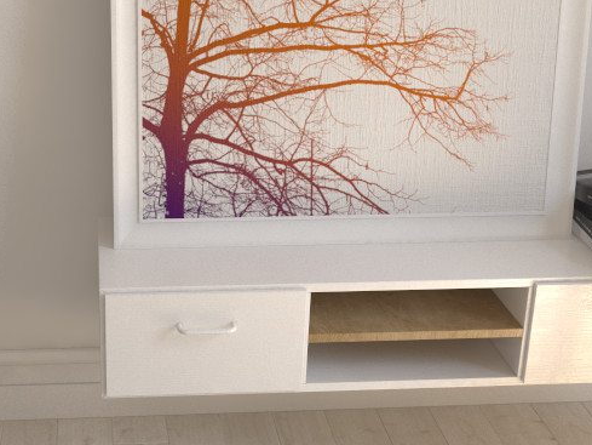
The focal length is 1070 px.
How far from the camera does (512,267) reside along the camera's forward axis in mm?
1939

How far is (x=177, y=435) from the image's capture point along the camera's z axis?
2169 millimetres

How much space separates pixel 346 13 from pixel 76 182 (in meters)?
0.60

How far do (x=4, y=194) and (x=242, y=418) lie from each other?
0.68 m

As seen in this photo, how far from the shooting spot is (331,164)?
77.1 inches

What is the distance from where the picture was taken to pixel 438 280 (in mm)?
1871

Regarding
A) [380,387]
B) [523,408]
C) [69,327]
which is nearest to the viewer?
[380,387]

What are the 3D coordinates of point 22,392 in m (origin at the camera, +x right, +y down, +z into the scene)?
(-0.56, 0.35, 2.16)

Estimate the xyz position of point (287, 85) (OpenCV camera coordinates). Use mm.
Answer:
(-16, -244, 1905)

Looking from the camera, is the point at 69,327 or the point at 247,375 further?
the point at 69,327

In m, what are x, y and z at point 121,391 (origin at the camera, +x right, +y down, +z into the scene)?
(-0.30, 0.29, 1.83)

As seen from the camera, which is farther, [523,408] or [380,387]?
[523,408]

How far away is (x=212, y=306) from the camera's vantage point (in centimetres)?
180

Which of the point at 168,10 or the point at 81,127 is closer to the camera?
the point at 168,10

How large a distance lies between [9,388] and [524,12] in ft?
4.06

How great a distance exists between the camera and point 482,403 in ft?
7.75

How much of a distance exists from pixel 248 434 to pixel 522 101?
0.85 meters

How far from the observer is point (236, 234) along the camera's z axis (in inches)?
77.1

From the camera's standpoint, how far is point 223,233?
195 cm

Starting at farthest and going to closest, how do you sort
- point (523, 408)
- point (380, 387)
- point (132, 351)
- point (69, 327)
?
point (523, 408) → point (69, 327) → point (380, 387) → point (132, 351)

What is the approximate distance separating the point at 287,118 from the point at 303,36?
0.48 ft

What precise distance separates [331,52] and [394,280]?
41 cm

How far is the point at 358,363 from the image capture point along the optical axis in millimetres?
1981
